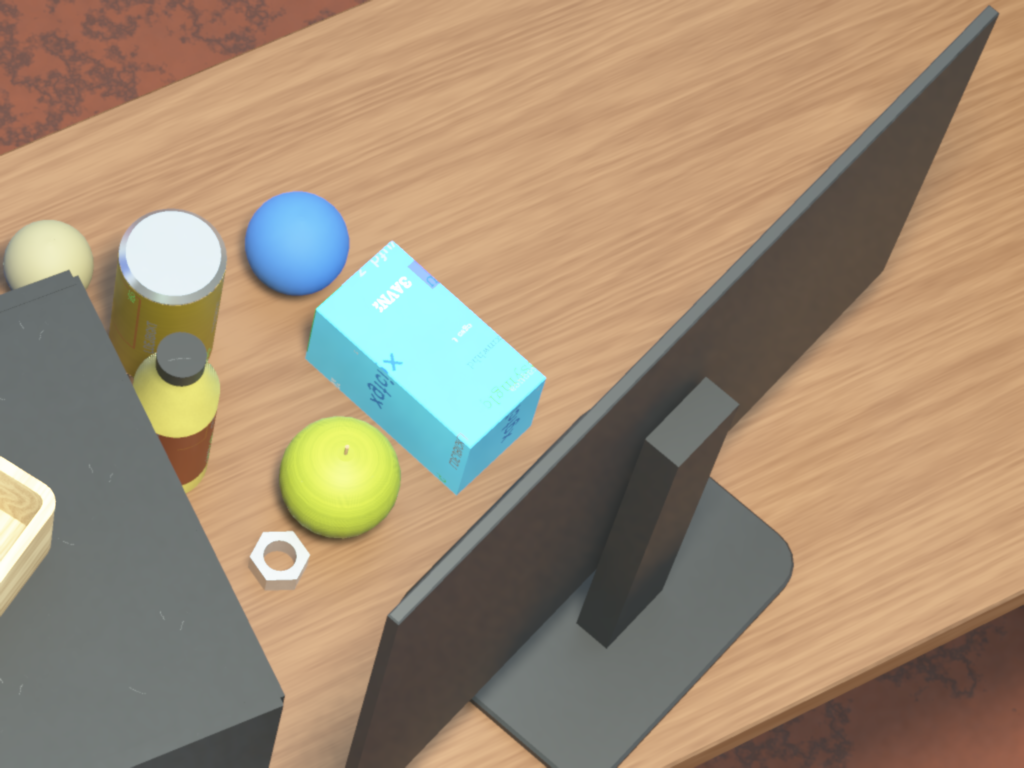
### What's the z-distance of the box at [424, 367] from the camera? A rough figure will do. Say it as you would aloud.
Two hundred eighty centimetres.

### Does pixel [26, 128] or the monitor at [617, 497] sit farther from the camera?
Pixel [26, 128].

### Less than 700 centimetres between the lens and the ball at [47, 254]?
Yes.

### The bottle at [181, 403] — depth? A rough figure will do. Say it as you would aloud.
Two hundred seventy-one centimetres.

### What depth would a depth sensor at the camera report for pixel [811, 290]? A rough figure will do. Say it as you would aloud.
Two hundred sixty-nine centimetres.

